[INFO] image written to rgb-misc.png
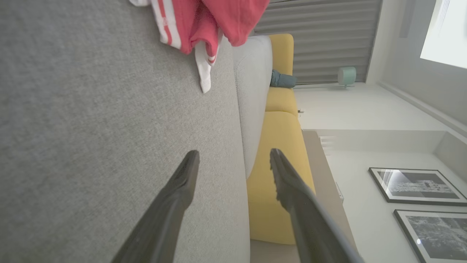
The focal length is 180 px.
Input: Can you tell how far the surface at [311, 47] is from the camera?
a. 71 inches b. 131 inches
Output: b
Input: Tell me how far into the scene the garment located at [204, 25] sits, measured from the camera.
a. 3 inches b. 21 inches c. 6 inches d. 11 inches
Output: c
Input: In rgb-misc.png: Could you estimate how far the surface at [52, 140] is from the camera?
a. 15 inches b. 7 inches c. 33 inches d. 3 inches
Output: d
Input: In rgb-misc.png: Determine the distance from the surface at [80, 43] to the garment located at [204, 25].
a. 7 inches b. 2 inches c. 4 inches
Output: c
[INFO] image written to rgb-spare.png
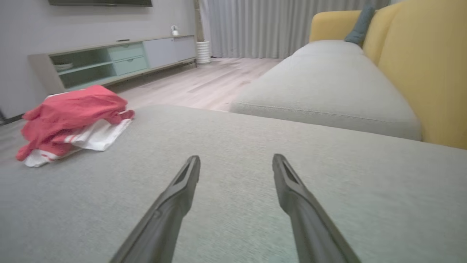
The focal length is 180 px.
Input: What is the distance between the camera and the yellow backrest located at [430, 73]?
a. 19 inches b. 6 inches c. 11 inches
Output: a
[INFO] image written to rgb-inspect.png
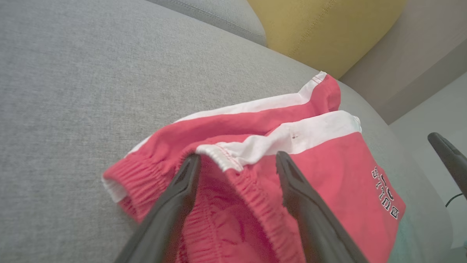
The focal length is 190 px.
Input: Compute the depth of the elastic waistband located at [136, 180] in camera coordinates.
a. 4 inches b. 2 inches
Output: a
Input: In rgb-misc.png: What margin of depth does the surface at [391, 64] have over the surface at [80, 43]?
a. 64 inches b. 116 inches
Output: b
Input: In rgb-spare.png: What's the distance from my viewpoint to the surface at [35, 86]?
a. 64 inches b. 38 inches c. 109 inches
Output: a
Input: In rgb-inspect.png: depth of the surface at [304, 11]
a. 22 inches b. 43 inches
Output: a
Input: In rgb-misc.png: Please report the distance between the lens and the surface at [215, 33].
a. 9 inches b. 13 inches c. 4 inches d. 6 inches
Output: d
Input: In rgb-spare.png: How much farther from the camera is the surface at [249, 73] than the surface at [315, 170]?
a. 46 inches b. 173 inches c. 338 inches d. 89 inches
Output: d
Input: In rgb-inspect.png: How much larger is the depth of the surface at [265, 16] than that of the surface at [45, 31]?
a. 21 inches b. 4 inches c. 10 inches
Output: a
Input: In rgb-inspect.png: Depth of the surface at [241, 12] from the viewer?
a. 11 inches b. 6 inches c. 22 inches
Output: c
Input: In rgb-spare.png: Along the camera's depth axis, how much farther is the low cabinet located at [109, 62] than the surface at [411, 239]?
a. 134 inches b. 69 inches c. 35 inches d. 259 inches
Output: b
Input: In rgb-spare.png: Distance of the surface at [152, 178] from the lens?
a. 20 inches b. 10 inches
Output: b
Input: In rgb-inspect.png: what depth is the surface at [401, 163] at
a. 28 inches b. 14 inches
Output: b
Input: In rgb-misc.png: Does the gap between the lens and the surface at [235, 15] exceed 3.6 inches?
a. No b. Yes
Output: b
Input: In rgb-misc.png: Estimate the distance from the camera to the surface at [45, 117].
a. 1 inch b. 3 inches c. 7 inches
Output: b
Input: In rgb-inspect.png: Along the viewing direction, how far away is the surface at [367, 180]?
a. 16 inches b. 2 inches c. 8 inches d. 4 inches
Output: c
